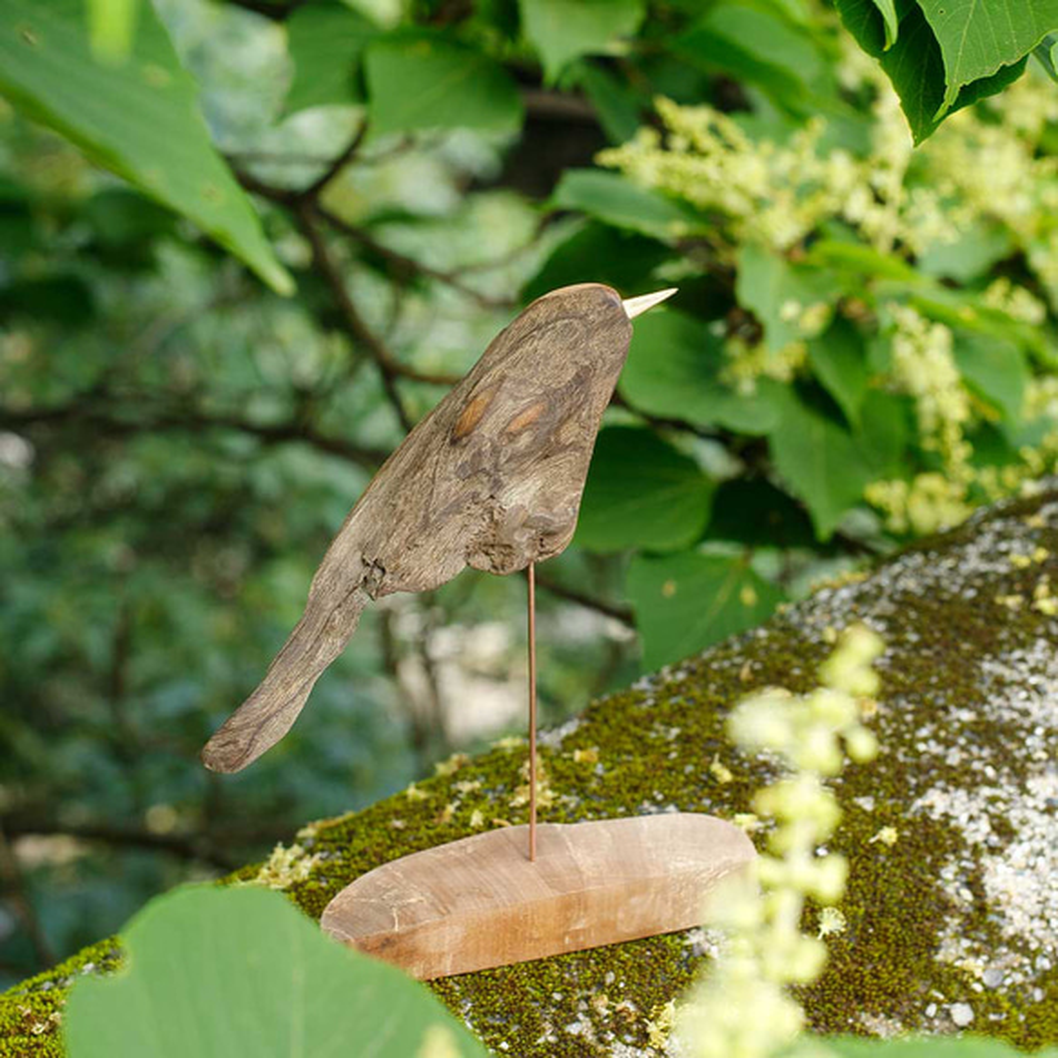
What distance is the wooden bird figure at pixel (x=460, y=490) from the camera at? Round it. 54 cm
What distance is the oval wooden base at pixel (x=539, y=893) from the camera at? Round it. 56 cm
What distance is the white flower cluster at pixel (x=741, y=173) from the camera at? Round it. 76 cm
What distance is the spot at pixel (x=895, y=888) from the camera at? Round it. 59 cm
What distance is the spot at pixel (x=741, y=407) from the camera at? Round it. 78 cm
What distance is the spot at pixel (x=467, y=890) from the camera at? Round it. 56 cm
